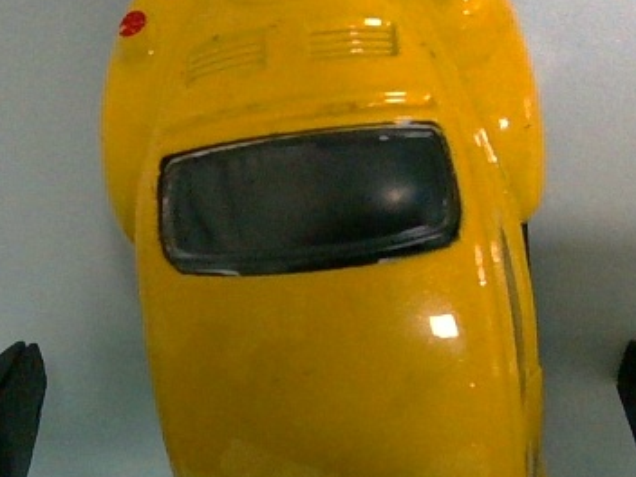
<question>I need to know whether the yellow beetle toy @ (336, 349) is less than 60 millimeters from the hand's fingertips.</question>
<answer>yes</answer>
